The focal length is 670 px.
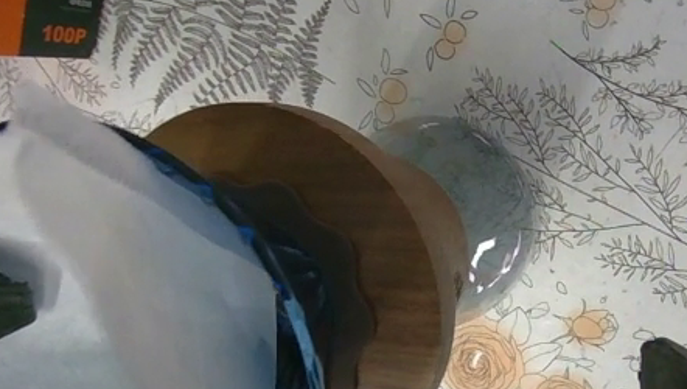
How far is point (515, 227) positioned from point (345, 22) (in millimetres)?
116

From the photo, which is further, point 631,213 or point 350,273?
point 631,213

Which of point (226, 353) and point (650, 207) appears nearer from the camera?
point (226, 353)

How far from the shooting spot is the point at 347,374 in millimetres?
160

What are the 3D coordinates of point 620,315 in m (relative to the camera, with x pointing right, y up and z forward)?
(0.117, -0.050, 0.267)

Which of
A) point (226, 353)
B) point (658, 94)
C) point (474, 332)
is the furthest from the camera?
point (474, 332)

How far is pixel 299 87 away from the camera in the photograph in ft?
1.05

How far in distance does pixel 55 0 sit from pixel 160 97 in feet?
0.19

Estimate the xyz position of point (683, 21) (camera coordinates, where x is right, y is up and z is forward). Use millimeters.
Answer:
(128, 66, 244)

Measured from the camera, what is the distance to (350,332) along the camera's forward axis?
0.520 ft

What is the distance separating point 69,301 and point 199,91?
212 mm

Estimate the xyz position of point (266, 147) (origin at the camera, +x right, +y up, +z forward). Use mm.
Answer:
(-17, 11, 163)

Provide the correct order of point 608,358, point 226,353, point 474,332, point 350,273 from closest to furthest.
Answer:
1. point 226,353
2. point 350,273
3. point 608,358
4. point 474,332

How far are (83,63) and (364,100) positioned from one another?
0.510 ft

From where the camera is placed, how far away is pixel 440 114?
29.1cm

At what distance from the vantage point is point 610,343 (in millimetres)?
270

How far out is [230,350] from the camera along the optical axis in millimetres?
107

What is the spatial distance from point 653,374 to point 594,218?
0.15 meters

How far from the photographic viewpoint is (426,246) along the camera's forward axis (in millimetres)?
149

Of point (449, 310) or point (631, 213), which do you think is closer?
point (449, 310)

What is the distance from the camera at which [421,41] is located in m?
0.29

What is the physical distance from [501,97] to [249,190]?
0.15 metres

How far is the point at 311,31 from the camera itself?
0.31 m
